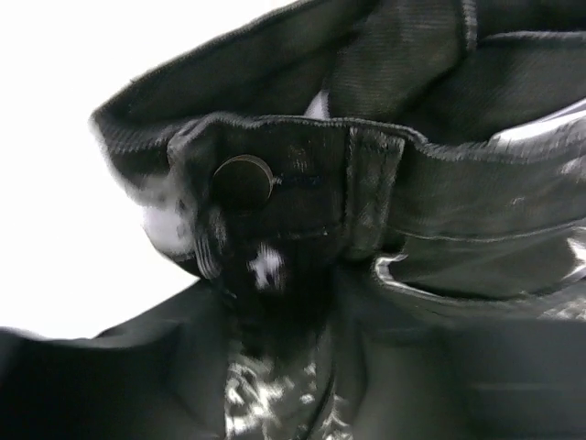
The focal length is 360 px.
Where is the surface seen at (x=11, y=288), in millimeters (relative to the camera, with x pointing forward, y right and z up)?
(142, -114, -25)

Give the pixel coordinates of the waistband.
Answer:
(439, 184)

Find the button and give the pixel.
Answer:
[243, 181]

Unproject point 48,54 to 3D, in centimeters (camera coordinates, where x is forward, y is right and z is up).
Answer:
(10.6, -7.4, 5.1)

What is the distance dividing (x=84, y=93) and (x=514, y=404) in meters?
0.132

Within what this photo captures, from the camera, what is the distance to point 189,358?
0.075 metres

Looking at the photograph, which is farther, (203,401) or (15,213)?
(15,213)

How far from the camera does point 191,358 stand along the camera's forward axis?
76mm

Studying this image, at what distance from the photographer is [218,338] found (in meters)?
0.100

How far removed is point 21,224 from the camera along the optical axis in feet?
0.426

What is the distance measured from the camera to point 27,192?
12.5 centimetres

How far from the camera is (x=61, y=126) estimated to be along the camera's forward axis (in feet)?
0.381

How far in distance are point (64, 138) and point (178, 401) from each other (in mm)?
97

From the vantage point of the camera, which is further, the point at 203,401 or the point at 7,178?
the point at 7,178

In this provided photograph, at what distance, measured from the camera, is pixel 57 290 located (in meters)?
0.146

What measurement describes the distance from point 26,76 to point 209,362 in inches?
3.99

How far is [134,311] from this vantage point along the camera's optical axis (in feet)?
0.519

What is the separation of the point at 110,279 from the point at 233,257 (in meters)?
0.066

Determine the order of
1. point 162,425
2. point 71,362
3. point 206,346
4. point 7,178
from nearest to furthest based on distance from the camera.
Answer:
point 71,362 → point 162,425 → point 206,346 → point 7,178
